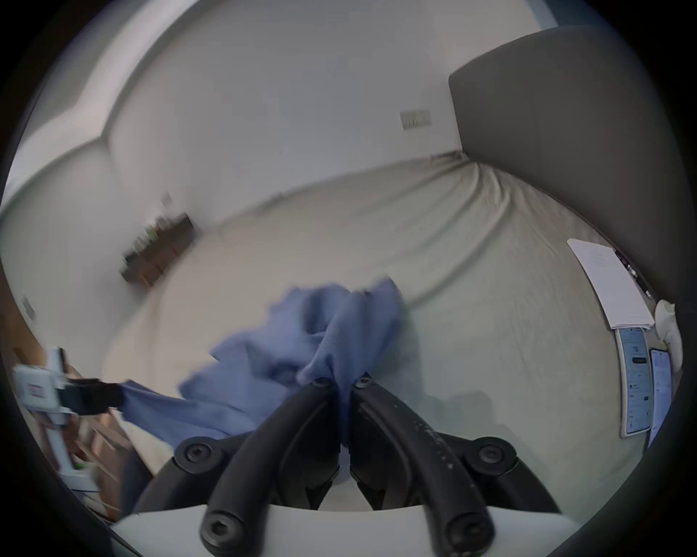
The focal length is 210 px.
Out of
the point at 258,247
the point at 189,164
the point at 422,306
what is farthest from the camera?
the point at 189,164

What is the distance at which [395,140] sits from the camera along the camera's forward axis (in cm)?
103.3

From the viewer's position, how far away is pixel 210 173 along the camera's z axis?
48.30 inches

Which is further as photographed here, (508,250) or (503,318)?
(508,250)

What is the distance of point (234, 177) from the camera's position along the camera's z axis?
125.1 centimetres

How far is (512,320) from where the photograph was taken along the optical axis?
212mm

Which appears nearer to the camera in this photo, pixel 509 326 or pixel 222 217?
pixel 509 326

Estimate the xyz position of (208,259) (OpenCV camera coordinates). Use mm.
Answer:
(-645, -92, 803)

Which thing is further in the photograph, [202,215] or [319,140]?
[202,215]

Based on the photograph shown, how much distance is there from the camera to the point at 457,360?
0.679 feet

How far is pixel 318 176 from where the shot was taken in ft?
4.032

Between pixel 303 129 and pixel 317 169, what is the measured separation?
0.925ft

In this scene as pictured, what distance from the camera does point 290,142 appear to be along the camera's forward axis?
3.583ft

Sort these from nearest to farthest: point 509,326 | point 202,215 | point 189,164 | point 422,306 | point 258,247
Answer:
point 509,326, point 422,306, point 258,247, point 189,164, point 202,215

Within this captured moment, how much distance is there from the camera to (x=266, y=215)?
1.009 meters

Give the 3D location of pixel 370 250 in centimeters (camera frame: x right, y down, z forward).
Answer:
(4.6, -6.2, 44.0)

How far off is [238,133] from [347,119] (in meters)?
0.746

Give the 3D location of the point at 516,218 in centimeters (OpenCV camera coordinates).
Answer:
(40.0, -14.4, 37.1)

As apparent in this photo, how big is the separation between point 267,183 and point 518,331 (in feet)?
5.009

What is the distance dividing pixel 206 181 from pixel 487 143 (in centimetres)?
185.2

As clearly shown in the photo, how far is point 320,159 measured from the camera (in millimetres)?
1155

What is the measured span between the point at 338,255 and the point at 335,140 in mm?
996

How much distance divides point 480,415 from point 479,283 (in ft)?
0.639
